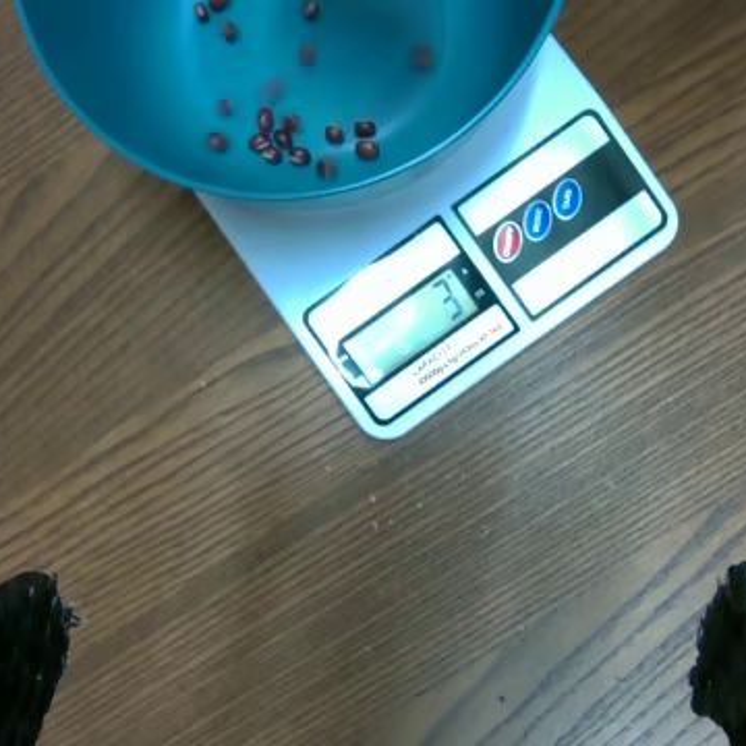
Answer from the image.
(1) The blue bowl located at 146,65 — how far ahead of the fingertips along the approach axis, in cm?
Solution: I'd say 19.9 centimetres.
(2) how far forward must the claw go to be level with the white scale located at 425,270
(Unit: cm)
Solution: I'd say 18.5 centimetres.
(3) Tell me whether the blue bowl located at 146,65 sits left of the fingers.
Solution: yes
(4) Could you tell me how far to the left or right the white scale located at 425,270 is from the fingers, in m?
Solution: It's 0.013 metres right.
